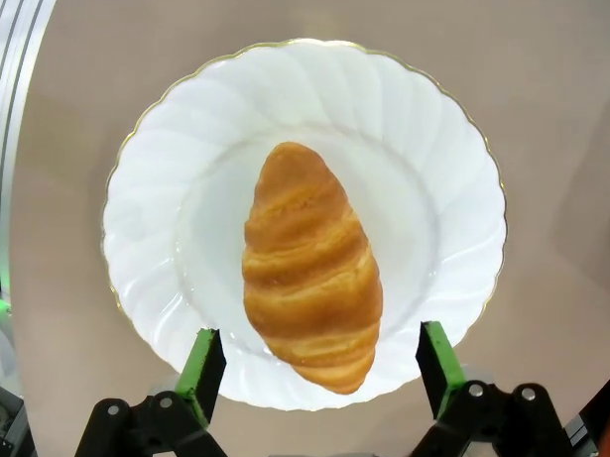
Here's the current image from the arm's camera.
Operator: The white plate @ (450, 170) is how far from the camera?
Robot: 16.6cm
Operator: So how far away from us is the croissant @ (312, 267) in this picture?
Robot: 15.0cm
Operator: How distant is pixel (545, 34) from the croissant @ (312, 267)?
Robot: 18.2cm
